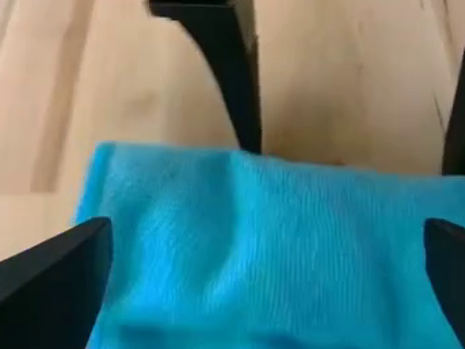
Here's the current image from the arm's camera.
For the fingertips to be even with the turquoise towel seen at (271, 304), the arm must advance one centimetre.
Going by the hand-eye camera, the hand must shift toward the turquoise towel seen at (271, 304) down.
